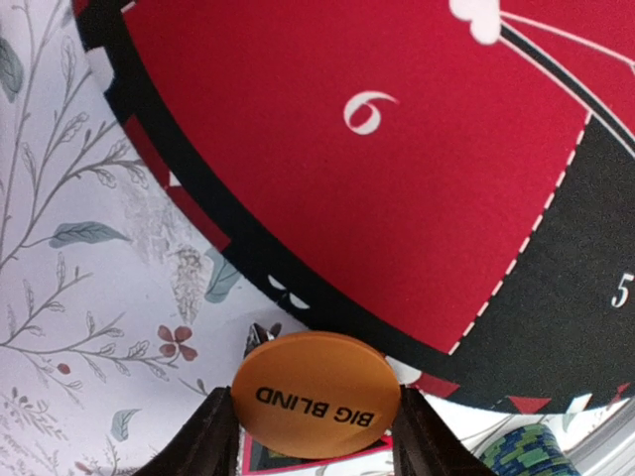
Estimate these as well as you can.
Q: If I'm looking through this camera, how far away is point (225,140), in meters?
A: 0.081 meters.
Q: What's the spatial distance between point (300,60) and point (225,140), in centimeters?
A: 2.7 centimeters.
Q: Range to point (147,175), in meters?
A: 0.086 meters.
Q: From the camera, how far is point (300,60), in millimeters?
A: 75 millimeters.
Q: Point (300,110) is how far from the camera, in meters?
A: 0.079 meters.
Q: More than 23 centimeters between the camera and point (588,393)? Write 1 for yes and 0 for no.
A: 0
